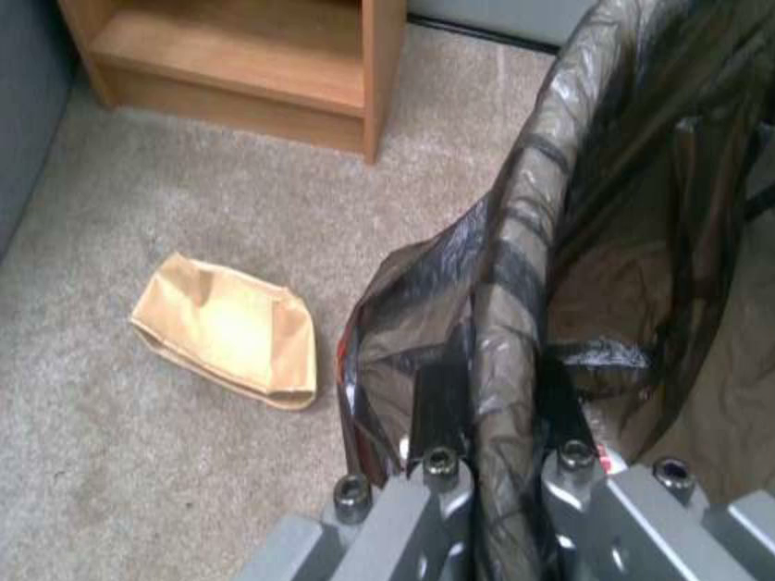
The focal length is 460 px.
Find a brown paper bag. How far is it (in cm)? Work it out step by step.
Pixel: (227, 330)
Endpoints: (145, 287), (317, 363)
Size in the image = √((317 - 145)² + (363 - 287)²) = 188 px
Physical size ≈ 18.4 cm
Distance from the camera = focal length · physical size / size in the image = 460 · 18.4 / 188 = 45.0 cm
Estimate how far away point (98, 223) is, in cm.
56.0
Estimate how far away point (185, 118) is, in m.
0.665
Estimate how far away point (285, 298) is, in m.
0.489
